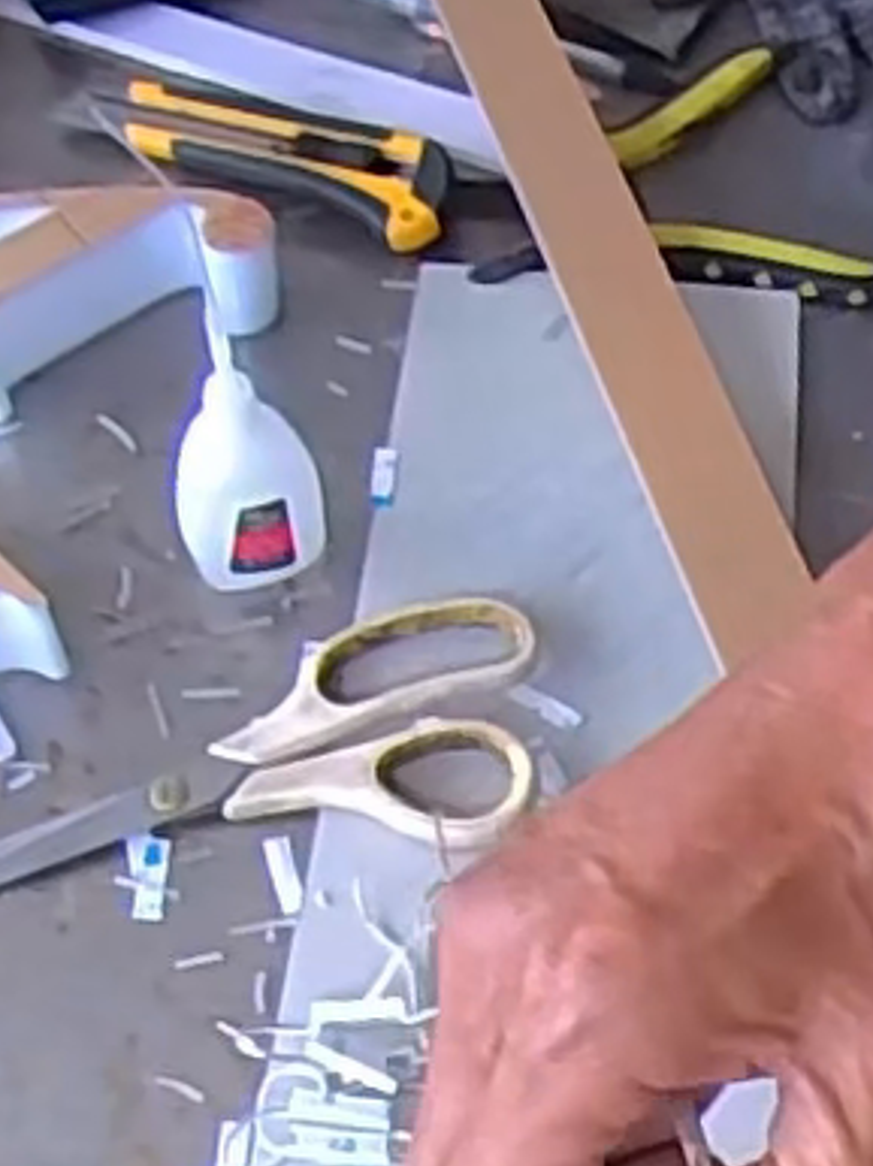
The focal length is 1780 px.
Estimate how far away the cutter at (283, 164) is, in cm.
67.2
